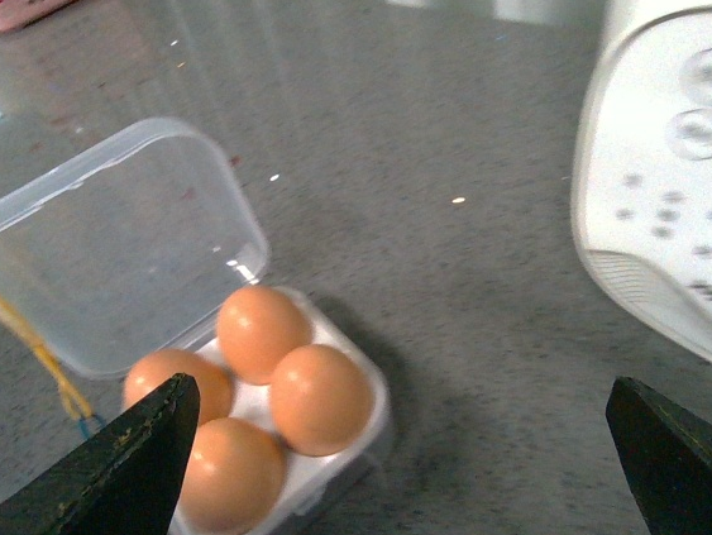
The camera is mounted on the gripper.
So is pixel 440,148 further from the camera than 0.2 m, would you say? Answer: yes
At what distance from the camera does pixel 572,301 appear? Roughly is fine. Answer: 0.25 m
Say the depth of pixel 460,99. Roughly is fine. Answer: 0.40 m
